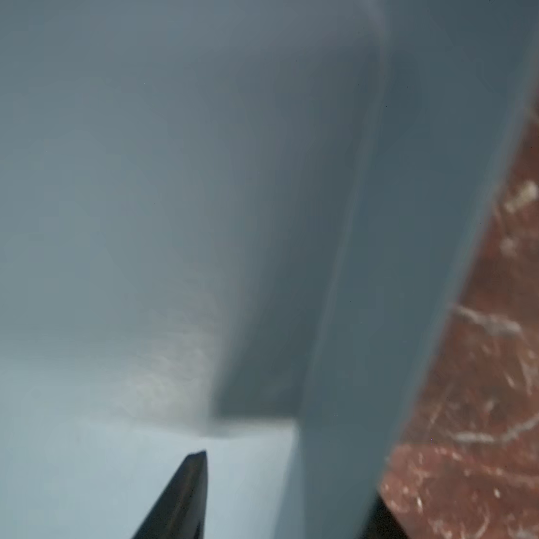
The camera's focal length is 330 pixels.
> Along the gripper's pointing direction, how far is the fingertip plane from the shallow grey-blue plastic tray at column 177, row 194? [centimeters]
approx. 2.3 cm
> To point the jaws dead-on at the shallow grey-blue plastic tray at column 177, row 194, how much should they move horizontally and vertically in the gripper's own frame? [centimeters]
2.4 cm to the left; 7.0 cm up
